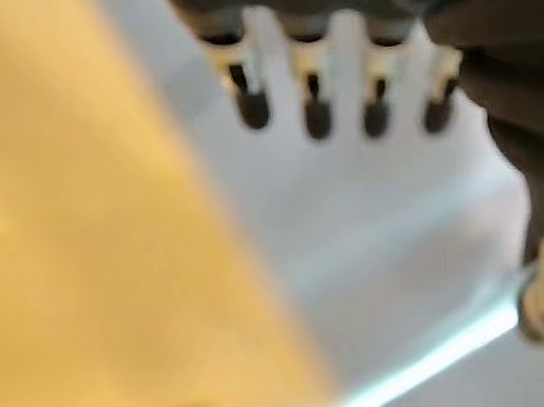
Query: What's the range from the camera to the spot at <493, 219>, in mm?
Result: 535
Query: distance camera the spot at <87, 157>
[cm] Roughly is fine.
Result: 23
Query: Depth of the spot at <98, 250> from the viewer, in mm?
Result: 199
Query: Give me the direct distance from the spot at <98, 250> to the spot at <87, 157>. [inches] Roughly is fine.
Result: 2
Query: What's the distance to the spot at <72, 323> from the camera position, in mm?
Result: 173
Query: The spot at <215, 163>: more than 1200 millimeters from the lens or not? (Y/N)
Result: N
